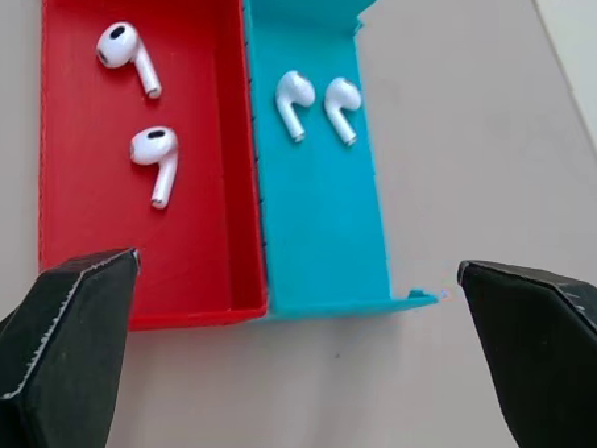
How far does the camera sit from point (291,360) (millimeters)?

Looks like 207 millimeters.

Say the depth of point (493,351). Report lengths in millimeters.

About 94 millimeters.

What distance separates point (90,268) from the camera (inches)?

I'd estimate 3.0 inches.

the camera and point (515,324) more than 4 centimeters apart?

yes

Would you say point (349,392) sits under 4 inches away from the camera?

no

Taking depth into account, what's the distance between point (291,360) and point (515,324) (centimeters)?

Roughly 13.3 centimeters in a straight line.

